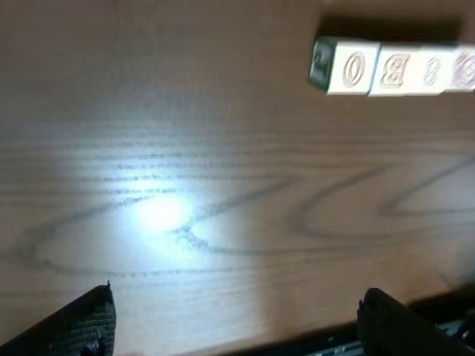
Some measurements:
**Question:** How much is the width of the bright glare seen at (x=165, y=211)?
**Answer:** Something like 1.5in.

